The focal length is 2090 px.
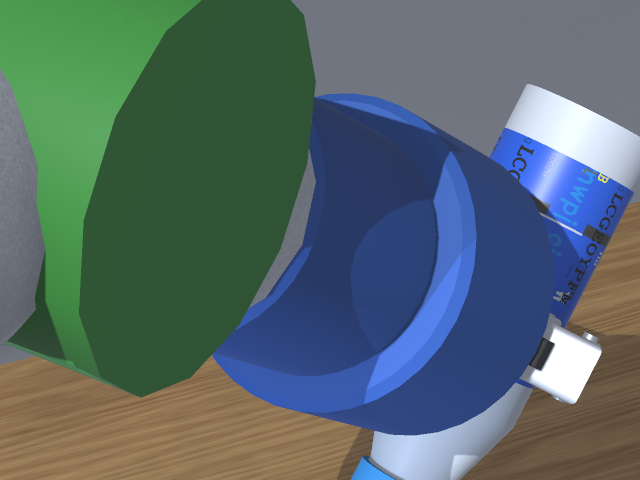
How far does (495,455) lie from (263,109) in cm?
59.2

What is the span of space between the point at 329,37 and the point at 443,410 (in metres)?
2.494

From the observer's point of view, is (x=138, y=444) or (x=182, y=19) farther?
(x=138, y=444)

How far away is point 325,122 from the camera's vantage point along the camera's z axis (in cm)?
48.5

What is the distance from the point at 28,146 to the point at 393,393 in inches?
7.20

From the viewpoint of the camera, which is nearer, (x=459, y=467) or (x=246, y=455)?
(x=459, y=467)

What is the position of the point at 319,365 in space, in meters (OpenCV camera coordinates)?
(0.000, 0.031, 0.520)

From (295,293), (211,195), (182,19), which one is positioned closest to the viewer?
(182,19)

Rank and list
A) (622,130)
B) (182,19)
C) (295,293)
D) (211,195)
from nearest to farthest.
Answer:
1. (182,19)
2. (211,195)
3. (295,293)
4. (622,130)

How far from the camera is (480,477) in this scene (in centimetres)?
97.4

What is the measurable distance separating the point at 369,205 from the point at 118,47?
0.130 meters

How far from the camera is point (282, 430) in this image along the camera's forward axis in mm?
1001

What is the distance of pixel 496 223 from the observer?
1.773ft

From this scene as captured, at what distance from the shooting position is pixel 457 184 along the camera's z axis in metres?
0.529

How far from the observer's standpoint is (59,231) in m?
0.371

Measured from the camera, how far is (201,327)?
421mm

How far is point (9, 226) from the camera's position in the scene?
1.192 ft

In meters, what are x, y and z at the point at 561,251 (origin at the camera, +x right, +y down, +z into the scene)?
(0.072, 0.003, 0.619)

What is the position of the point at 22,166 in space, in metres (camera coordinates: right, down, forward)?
(-0.053, -0.013, 0.368)

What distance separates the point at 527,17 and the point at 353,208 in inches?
103.25

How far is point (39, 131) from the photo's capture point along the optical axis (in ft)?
1.221

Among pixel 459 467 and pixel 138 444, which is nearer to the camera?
pixel 459 467

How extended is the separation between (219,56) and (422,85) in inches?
100.33
